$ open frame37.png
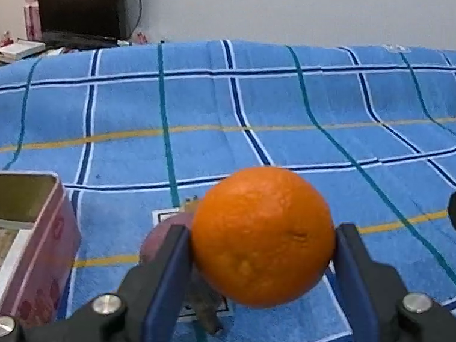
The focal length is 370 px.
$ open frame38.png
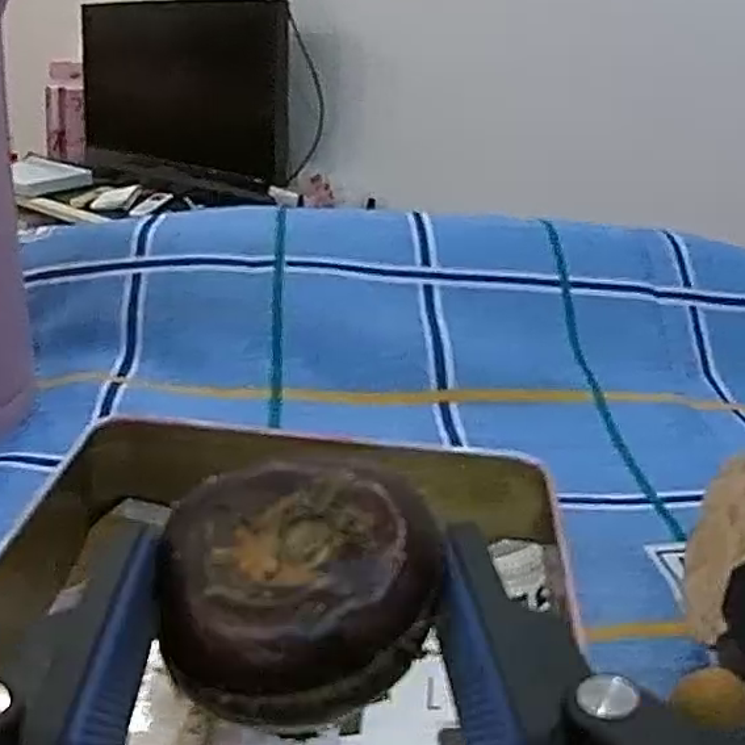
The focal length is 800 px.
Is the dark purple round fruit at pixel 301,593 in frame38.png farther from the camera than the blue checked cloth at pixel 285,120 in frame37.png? No.
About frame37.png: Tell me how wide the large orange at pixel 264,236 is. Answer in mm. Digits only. 45
